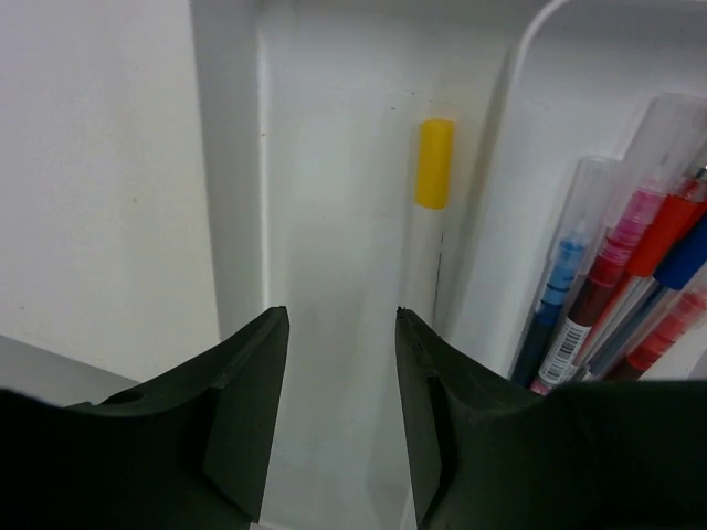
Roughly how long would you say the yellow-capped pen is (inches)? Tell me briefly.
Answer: Approximately 1.2 in.
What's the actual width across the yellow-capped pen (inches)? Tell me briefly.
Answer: 0.5 in, roughly.
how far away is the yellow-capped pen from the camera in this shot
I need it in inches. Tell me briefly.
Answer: 6.1 in or so.
